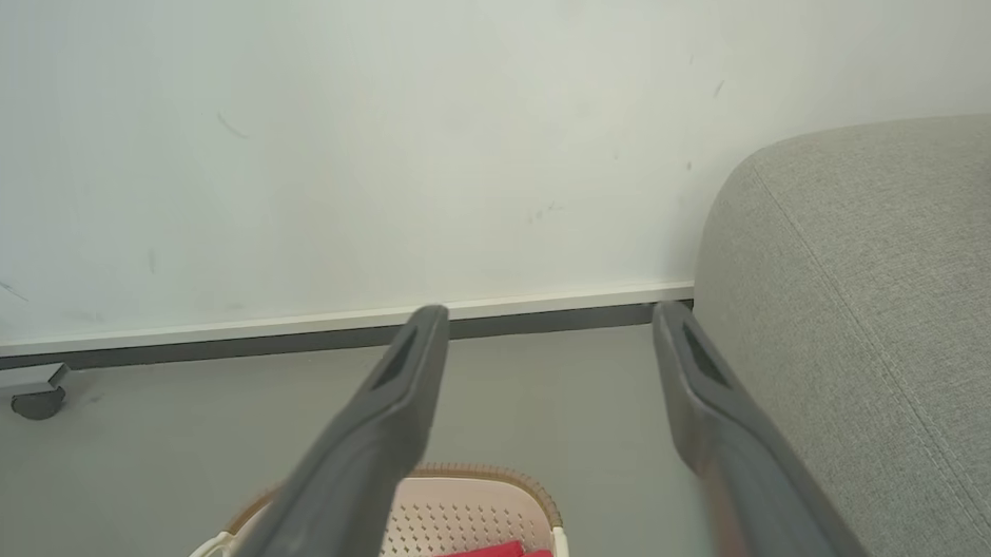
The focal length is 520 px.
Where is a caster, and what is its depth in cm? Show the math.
Pixel: (36, 406)
Edge pixels: (12, 410), (63, 401)
Apparent span = sqrt((63 - 12)^2 + (410 - 401)^2) = 52 px
True span ≈ 7.8 cm
Distance from the camera = focal length * true span / apparent span = 520 * 7.8 / 52 = 78.0 cm
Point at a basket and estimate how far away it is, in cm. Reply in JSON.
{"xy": [467, 506], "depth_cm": 49.4}
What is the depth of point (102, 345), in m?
0.815
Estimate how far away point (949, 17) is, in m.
0.553
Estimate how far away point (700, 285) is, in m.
0.603
